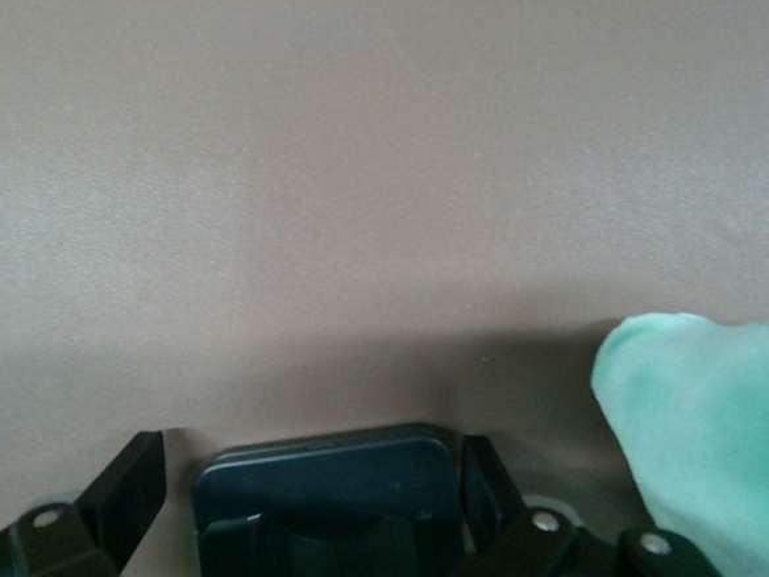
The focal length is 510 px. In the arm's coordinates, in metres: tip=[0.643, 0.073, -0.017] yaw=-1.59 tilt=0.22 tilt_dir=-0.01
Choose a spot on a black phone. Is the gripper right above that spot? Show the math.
Black phone: pixel (323, 485)
Going straight down, the gripper lands at: (317, 448)
Gap right in the image ~ 0.003 m
Gap up in the image ~ -0.005 m
Image right, in the arm's axes = (cos(yaw), sin(yaw)) = (cos(-1.59), sin(-1.59)) = (-0.019, -1.000)
Image up, in the arm's axes = (-sin(yaw), cos(yaw)) = (1.000, -0.019)
Move = gap right * image right + gap up * image up = 0.003 * (-0.019, -1.000) + (-0.005) * (1.000, -0.019) = (-0.005, -0.003) m
Goal = tip + move = (0.643, 0.073) + (-0.005, -0.003) = (0.638, 0.070) m
Length of the move = sqrt((-0.005)**2 + (-0.003)**2) = 0.006 m
Lined up (within 0.02 m)? 0.006 < 0.02, so yes
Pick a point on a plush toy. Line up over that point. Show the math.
Plush toy: pixel (690, 420)
Going straight down, the gripper lands at: (317, 448)
Gap right in the image ~ 0.084 m
Gap up in the image ~ 0.019 m
Image right, in the arm's axes = (cos(yaw), sin(yaw)) = (cos(-1.59), sin(-1.59)) = (-0.019, -1.000)
Image up, in the arm's axes = (-sin(yaw), cos(yaw)) = (1.000, -0.019)
Move = gap right * image right + gap up * image up = 0.084 * (-0.019, -1.000) + 0.019 * (1.000, -0.019) = (0.017, -0.084) m
Goal = tip + move = (0.643, 0.073) + (0.017, -0.084) = (0.660, -0.011) m
Length of the move = sqrt(0.017**2 + (-0.084)**2) = 0.086 m
Lined up already (within 0.02 m)? 0.086 >= 0.02, so no
